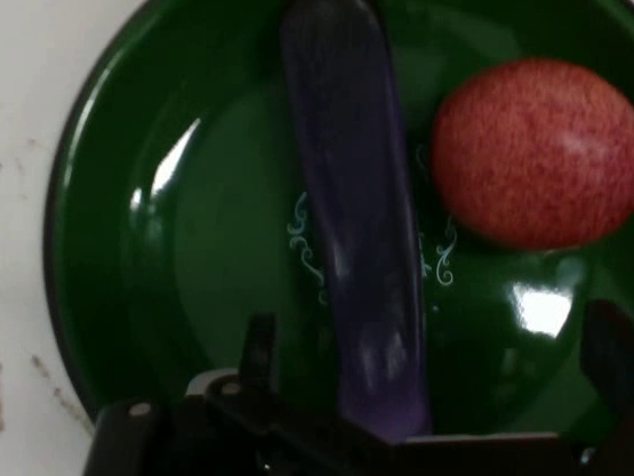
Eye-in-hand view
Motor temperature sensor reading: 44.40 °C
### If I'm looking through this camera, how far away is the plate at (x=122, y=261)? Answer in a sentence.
The camera is separated from the plate at (x=122, y=261) by 0.254 meters.

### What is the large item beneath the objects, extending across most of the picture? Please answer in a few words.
A green plate

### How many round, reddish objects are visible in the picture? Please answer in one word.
One

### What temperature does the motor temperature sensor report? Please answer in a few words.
44.40 °C

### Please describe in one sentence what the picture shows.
The picture shows a long, dark purple object resembling an eggplant and a speckled red, rounded object on a glossy green plate, with parts of a black gripper at the bottom.

